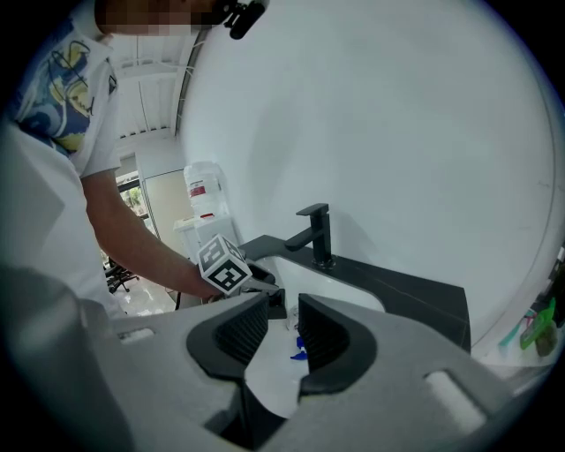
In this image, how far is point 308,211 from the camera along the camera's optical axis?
32.1cm

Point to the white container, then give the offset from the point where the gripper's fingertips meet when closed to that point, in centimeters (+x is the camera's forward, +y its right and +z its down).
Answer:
(202, 190), offset (74.8, -56.9, -30.8)

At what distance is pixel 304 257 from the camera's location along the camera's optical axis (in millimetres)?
447

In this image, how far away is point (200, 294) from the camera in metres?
0.230

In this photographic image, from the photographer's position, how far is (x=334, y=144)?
12.22 inches

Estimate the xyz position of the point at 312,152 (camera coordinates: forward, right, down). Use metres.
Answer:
(0.366, 0.087, -0.221)

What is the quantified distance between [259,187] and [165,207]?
256.5cm

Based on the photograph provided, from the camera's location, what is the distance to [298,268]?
41.9 cm

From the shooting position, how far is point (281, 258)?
48.2 cm

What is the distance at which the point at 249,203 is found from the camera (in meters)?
0.731

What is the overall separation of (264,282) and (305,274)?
0.496 ft

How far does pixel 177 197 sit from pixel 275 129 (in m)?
2.685

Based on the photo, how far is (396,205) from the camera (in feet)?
0.816

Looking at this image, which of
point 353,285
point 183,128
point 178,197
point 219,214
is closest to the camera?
point 353,285

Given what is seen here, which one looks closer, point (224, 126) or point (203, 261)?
point (203, 261)

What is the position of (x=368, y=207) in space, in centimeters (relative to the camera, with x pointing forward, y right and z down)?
(30.3, 21.7, -4.5)

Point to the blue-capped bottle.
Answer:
(298, 351)

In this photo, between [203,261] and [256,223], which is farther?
[256,223]

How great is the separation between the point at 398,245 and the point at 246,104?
0.788 metres
